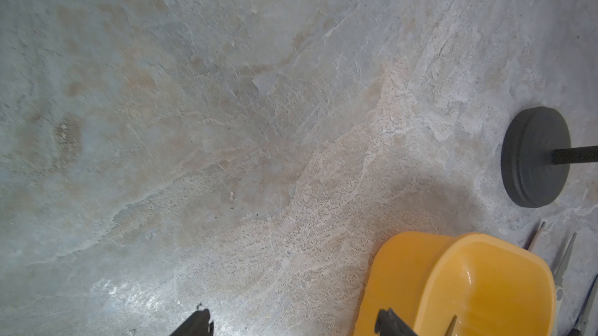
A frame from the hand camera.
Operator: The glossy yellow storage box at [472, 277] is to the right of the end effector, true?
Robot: Yes
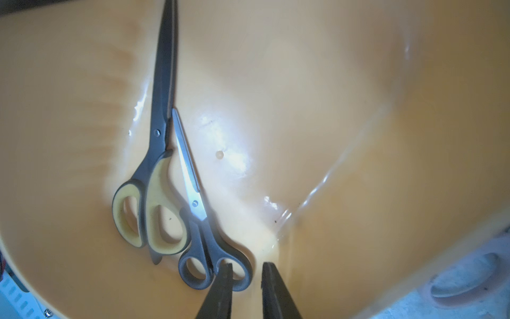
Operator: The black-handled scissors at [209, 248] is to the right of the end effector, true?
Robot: No
